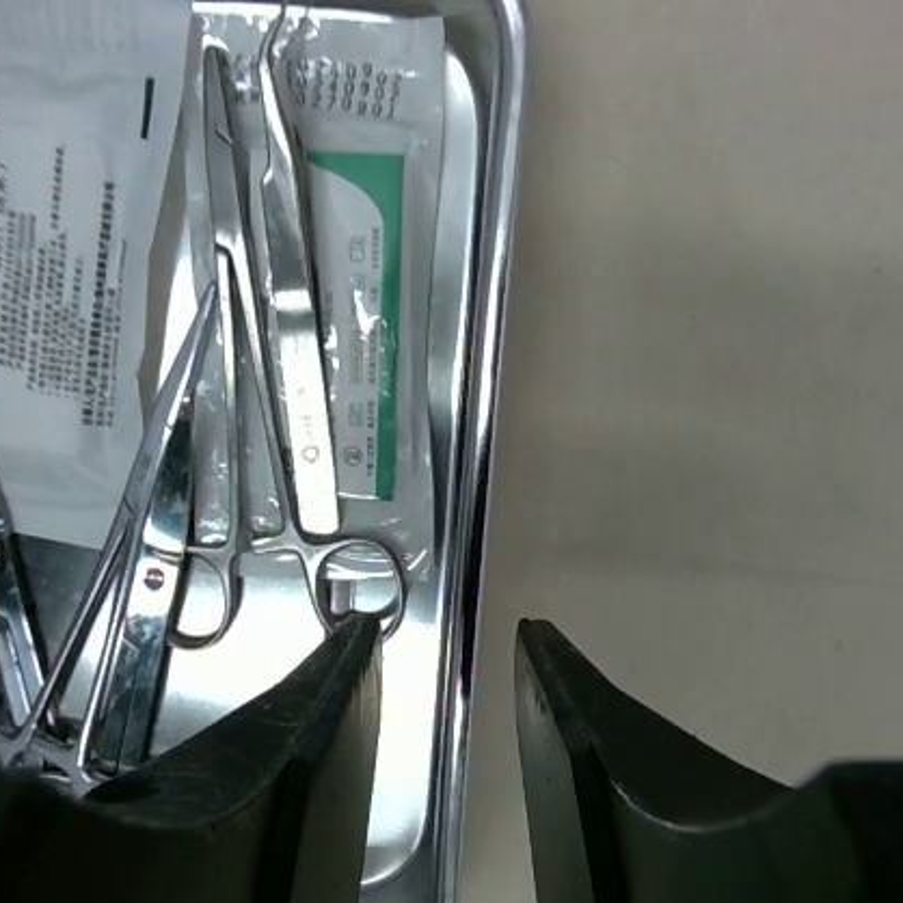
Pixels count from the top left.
(1) Do we move right or left to line up with the white packet @ (x=57, y=87)?
A. left B. right
Solution: A. left
(2) Would you say the small steel tray @ (x=426, y=659) is less than 100 millimetres from the gripper's fingertips?
A. Yes B. No
Solution: A. Yes
(3) Teleop check — nudging the hand 300 millimetres forward, would it still be short of the white packet @ (x=57, y=87)?
A. No B. Yes
Solution: A. No
